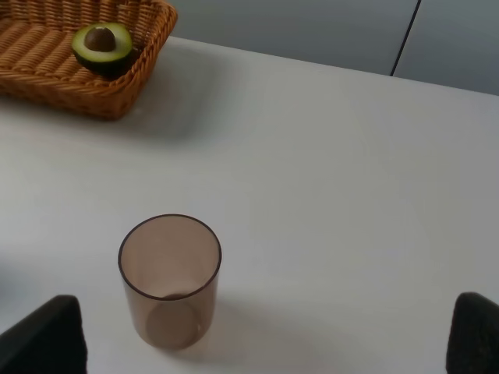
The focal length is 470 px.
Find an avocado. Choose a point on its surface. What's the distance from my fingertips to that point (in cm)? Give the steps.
Where the fingertips would meet: pixel (266, 310), depth ≈ 12.0 cm
Avocado: pixel (102, 45), depth ≈ 54.0 cm
Forward = object depth − fingertip depth = 54.0 − 12.0 = 42.0 cm
Right of the fingertips ≈ -17.1 cm
Down from the fingertips ≈ -19.5 cm
Distance = √(forward² + right² + down²) = √(42.0² + (-17.1)² + (-19.5)²) = 49.4 cm
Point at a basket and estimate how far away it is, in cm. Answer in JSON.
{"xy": [118, 97], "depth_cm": 48.8}
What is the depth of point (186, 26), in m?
0.80
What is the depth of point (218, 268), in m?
0.31
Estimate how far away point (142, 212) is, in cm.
45.5
